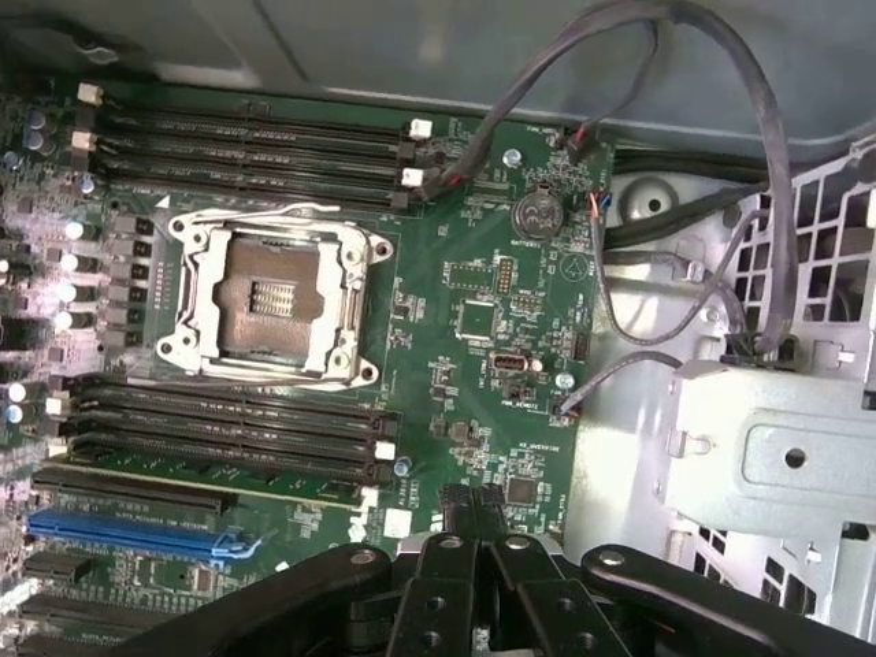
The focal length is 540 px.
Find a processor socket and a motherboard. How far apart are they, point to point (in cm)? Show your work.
Processor socket: at (270, 301), depth ≈ 24.5 cm
Motherboard: at (479, 274), depth ≈ 24.2 cm
Offset in the image plane ≈ 9.5 cm
Depth offset = 24.5 - 24.2 = 0.3 cm
Total distance = √(offset in the image plane² + depth offset²) = √(9.5² + 0.3²) = 9.5 cm
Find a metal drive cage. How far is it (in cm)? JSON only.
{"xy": [767, 452], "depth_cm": 16.0}
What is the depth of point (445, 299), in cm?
24.3
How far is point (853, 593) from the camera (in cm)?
16.5
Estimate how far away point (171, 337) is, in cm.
24.6
